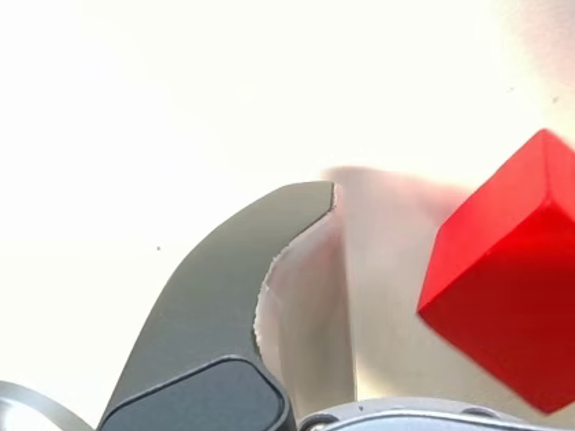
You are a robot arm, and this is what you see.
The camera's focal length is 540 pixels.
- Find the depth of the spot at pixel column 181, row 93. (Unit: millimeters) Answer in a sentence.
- The camera is separated from the spot at pixel column 181, row 93 by 155 millimeters.
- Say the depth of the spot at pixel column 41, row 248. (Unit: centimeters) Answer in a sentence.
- From the viewpoint of this photo, the spot at pixel column 41, row 248 is 21.4 centimeters away.
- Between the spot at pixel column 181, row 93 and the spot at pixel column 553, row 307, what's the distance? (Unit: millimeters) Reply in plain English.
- Straight-line distance, the spot at pixel column 181, row 93 to the spot at pixel column 553, row 307: 112 millimeters.
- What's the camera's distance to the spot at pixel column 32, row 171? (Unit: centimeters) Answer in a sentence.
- The distance from the camera to the spot at pixel column 32, row 171 is 19.4 centimeters.
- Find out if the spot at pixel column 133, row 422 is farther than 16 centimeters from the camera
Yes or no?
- No.
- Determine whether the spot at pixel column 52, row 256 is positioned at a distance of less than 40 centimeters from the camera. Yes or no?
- Yes.
